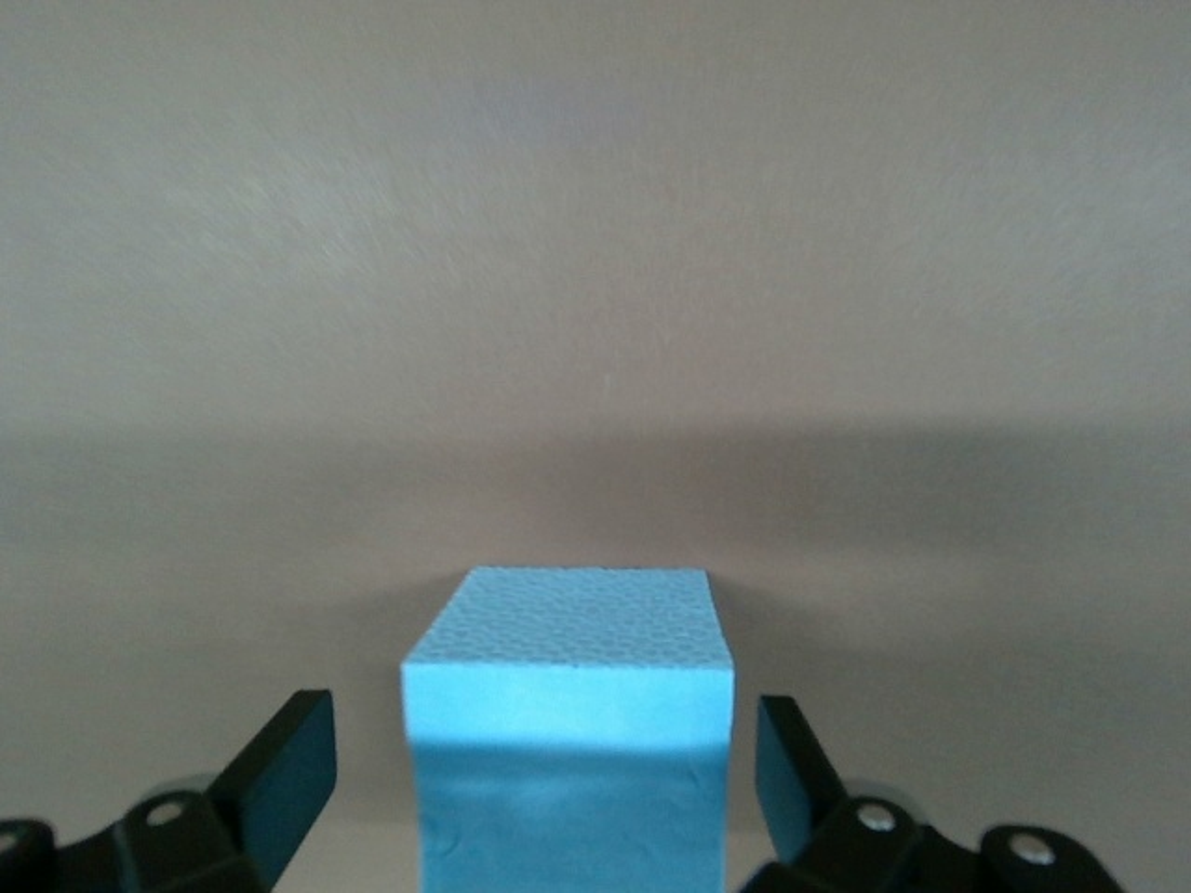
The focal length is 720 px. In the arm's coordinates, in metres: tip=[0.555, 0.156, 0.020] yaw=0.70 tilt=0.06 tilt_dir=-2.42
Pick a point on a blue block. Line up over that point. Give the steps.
Blue block: pixel (564, 746)
Going straight down, the gripper lands at: (552, 711)
Error right in the picture ~ 0.006 m
Error up in the picture ~ 0.009 m, after correcting for the viewing angle (in raw pixels, the point is below the landing spot)
Picture right, in the arm's axes = (cos(yaw), sin(yaw)) = (cos(0.70), sin(0.70)) = (0.765, 0.644)
Picture up, in the arm's axes = (-sin(yaw), cos(yaw)) = (-0.644, 0.765)
Move = error right * picture right + error up * picture up = 0.006 * (0.765, 0.644) + 0.009 * (-0.644, 0.765) = (-0.001, 0.011) m
Goal = tip + move = (0.555, 0.156) + (-0.001, 0.011) = (0.554, 0.167) m
Length of the move = sqrt((-0.001)**2 + 0.011**2) = 0.011 m
Already lined up (within 0.02 m)? 0.011 < 0.02, so yes
